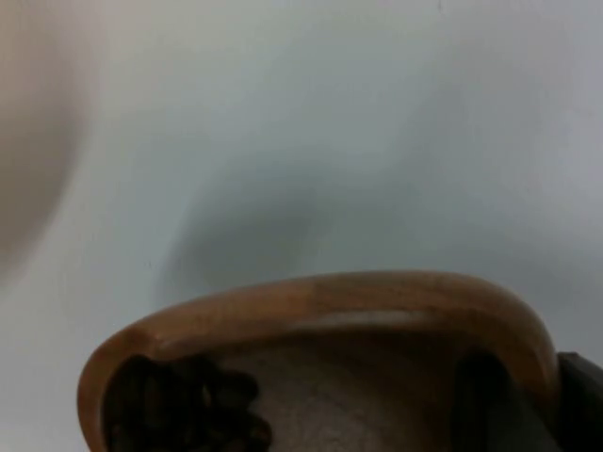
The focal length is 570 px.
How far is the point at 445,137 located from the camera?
181 mm

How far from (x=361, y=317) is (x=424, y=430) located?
1.32 inches

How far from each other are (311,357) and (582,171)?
0.112m

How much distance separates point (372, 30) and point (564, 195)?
0.079 metres

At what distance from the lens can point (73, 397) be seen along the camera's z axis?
181mm

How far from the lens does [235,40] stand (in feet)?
0.610

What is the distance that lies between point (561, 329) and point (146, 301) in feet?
0.419

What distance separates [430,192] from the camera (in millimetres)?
180

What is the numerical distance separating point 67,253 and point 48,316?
0.068 ft

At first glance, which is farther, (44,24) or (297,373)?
(44,24)

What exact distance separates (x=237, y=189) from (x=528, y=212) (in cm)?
9.0

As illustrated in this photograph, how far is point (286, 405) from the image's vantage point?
0.127 metres

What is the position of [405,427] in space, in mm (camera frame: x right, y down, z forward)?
(23, 40, 125)

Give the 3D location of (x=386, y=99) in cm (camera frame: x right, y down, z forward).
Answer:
(2.7, -4.5, 18.3)

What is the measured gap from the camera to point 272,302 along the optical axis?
0.112 m

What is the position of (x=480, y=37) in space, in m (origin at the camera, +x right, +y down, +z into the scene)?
(0.057, -0.065, 0.183)

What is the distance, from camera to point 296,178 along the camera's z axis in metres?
0.182

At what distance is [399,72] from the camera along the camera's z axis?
0.183 metres

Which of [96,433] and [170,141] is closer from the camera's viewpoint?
[96,433]

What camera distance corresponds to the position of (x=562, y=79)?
0.593 ft

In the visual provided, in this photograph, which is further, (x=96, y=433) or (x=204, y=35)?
(x=204, y=35)
